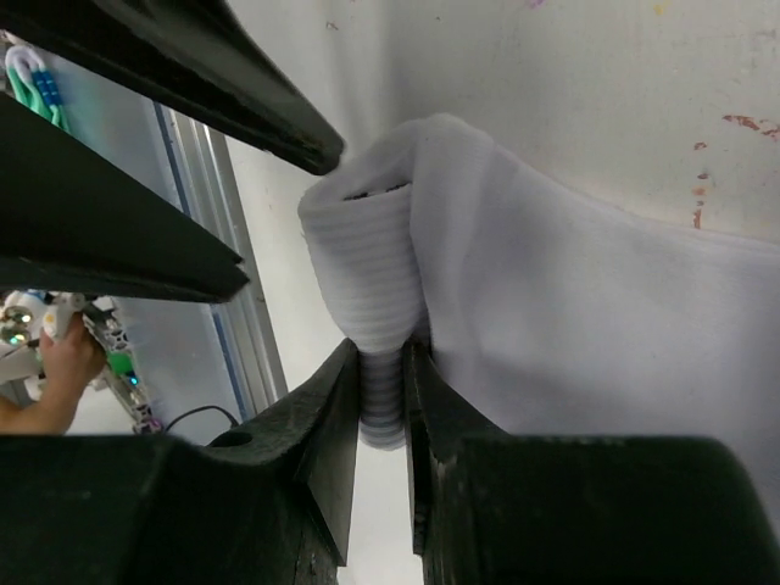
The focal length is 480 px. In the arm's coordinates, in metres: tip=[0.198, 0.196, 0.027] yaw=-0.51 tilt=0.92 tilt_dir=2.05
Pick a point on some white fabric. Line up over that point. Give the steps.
White fabric: pixel (583, 316)
Where the gripper would land: (429, 328)
Error right in the image ≈ 0.052 m
Error up in the image ≈ 0.024 m
Image right, in the arm's axes = (cos(yaw), sin(yaw)) = (cos(-0.51), sin(-0.51)) = (0.873, -0.488)
Image up, in the arm's axes = (-sin(yaw), cos(yaw)) = (0.488, 0.873)
Move = error right × image right + error up × image up = 0.052 × (0.873, -0.488) + 0.024 × (0.488, 0.873) = (0.057, -0.004) m
New position = tip + move = (0.198, 0.196) + (0.057, -0.004) = (0.255, 0.192) m
Distance to move = √(0.057² + (-0.004)²) = 0.057 m
Already lined up (within 0.02 m)? 0.057 ≥ 0.02, so no
